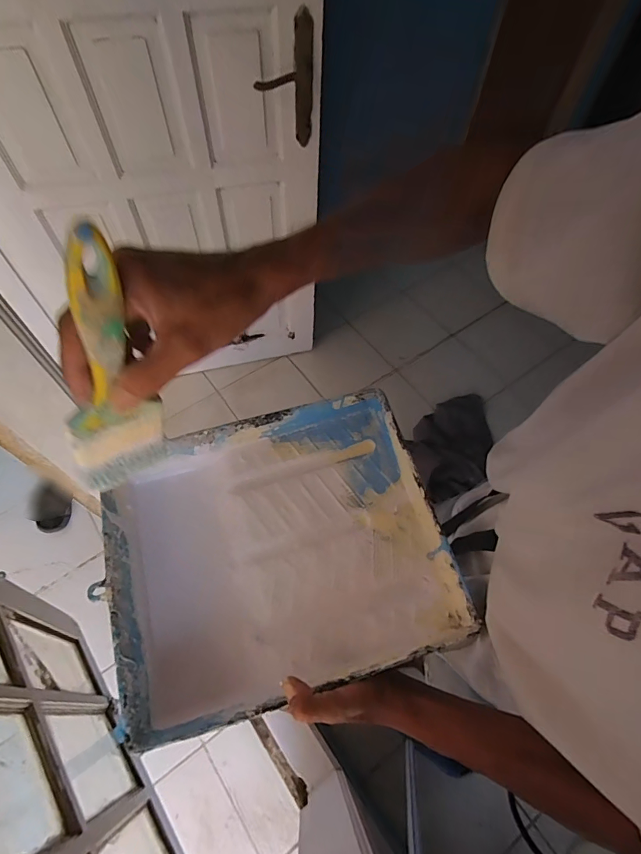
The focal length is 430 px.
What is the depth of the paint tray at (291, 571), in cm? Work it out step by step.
Edge pixels: (116, 730), (471, 605)
Real size parallel to the image plane ~ 42.0 cm
Size in the image = sqrt((471 - 116)**2 + (730 - 605)**2) = 376 px
Depth = focal length * real size / size in the image = 430 * 42.0 / 376 = 48.0 cm
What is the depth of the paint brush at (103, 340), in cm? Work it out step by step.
Edge pixels: (88, 221), (112, 489)
Real size parallel to the image plane ~ 16.4 cm
Size in the image = sqrt((112 - 88)**2 + (489 - 221)**2) = 269 px
Depth = focal length * real size / size in the image = 430 * 16.4 / 269 = 26.2 cm
